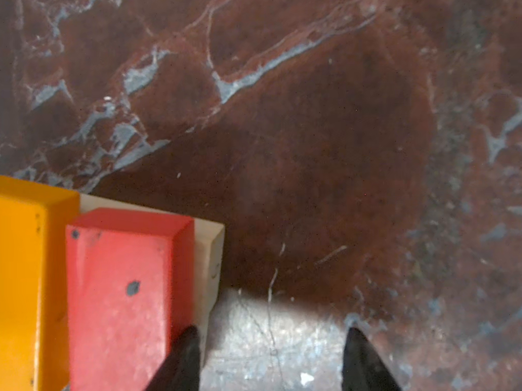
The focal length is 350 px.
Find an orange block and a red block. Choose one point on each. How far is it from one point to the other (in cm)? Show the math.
Orange block: pixel (12, 216), depth ≈ 9.0 cm
Red block: pixel (131, 250), depth ≈ 8.4 cm
Offset in the image plane ≈ 3.4 cm
Depth offset = 9.0 − 8.4 = 0.6 cm
Distance = √(offset in the image plane² + depth offset²) = √(3.4² + 0.6²) = 3.5 cm
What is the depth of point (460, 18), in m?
0.092
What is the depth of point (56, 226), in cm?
9.2
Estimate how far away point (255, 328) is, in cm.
11.4
